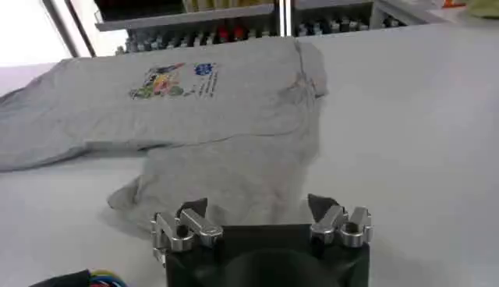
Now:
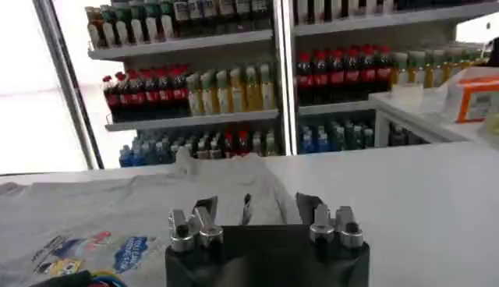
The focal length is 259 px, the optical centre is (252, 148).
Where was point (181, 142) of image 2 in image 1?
[176, 42]
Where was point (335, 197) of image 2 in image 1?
[322, 65]
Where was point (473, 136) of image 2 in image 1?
[454, 19]
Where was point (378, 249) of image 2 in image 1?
[348, 93]
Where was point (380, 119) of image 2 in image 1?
[375, 12]
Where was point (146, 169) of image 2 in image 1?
[157, 54]
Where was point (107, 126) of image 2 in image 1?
[97, 25]
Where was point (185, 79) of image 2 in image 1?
out of view
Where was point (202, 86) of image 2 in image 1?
out of view
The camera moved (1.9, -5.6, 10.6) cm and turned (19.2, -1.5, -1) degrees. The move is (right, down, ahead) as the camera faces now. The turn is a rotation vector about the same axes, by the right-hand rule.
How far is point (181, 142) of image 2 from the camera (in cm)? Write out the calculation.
In image 1: (176, 42)
Lens distortion: small
Corrected for the turn = (176, 42) rotated by (-19.2, 1.5, 1) degrees = (190, 133)
Shift in x = 190 - 181 = 9 px, too small to triangulate
Estimated depth ≈ 141.1 cm
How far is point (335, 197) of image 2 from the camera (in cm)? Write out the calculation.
In image 1: (322, 65)
Lens distortion: small
Corrected for the turn = (322, 65) rotated by (-19.2, 1.5, 1) degrees = (327, 155)
Shift in y = 155 - 197 = -42 px
Pixels from centre = 155 - 148 = 7 px
Depth = (focal length * move down - pixels from centre * move ahead) / shift = (259 * (-5.6) - 7 * 10.6) / (-42) = (-1450.4 - 74.2) / (-42) = -1524.6 / (-42) = 36.3 cm
